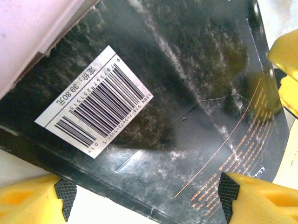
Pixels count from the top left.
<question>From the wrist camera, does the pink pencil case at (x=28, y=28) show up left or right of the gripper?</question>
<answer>The answer is left.</answer>
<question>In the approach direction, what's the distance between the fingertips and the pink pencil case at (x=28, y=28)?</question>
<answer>Looks like 0.5 centimetres.</answer>
